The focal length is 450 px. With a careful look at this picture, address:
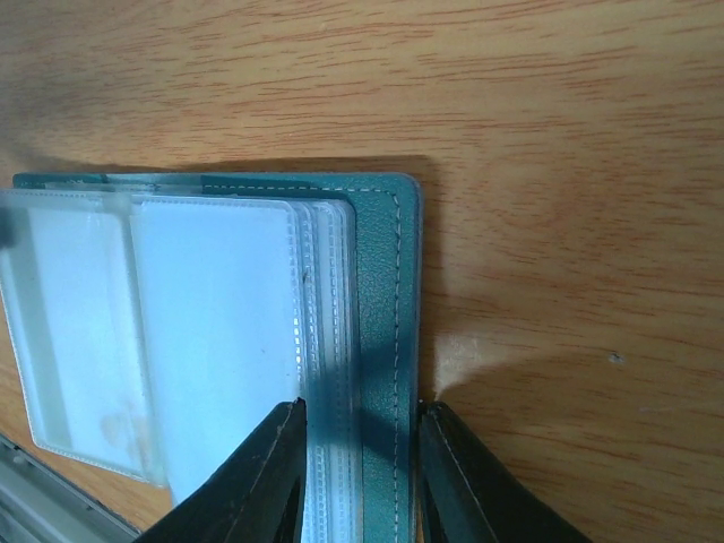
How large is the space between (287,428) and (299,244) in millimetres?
34

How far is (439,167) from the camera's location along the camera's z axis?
0.08 m

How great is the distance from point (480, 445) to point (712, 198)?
5.0 cm

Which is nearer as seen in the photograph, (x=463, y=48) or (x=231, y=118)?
(x=463, y=48)

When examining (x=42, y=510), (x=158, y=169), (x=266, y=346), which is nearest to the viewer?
(x=266, y=346)

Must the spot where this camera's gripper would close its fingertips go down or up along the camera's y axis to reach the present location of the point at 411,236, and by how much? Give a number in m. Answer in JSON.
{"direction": "up", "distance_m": 0.040}

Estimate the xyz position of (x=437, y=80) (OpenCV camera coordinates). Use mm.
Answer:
(14, -34, 80)

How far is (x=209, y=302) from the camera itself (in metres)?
0.10

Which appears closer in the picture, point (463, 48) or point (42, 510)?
point (463, 48)

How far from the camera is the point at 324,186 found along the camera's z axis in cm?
8.9

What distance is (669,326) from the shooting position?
70 millimetres

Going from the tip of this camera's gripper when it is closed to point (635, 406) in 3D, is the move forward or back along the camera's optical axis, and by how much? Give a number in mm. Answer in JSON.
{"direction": "back", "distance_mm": 21}

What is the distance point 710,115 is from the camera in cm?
6.2

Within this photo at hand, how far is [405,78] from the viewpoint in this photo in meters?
0.08

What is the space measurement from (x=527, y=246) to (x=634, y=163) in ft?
0.07

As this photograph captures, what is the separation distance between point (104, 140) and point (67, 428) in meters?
0.10

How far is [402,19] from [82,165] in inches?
4.60

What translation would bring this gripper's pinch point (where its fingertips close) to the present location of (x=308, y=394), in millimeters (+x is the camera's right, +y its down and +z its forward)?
(-11, -7, -2)

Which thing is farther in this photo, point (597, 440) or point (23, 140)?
point (23, 140)

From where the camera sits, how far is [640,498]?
7.7 cm

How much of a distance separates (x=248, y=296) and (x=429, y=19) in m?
0.06

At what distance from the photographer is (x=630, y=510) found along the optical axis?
0.257 ft

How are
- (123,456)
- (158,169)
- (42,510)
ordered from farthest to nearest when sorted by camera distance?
1. (42,510)
2. (123,456)
3. (158,169)

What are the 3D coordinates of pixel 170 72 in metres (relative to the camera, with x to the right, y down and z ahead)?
(-0.049, -0.051, 0.114)

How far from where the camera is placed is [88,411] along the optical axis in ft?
0.48

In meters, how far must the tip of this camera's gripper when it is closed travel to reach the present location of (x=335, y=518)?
0.02

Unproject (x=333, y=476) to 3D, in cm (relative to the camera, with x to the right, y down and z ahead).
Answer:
(-0.6, 4.5, 9.6)
